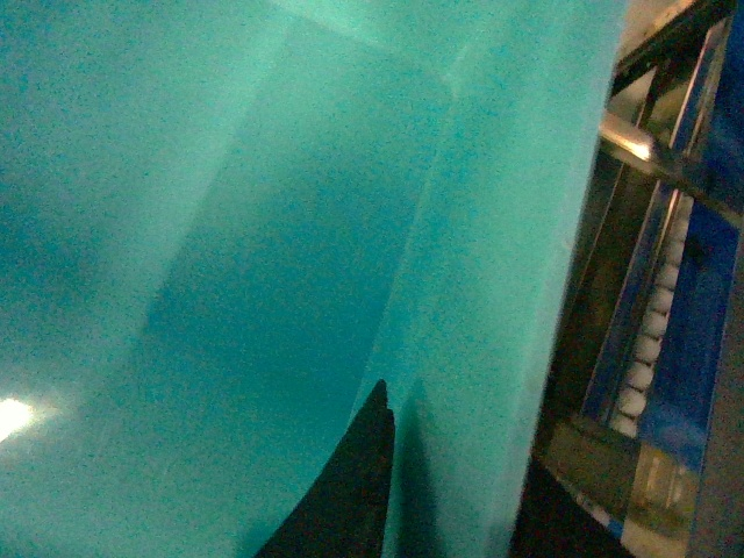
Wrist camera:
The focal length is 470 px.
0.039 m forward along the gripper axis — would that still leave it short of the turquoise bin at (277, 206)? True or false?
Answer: true
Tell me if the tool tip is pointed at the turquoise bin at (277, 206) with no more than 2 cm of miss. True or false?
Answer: false
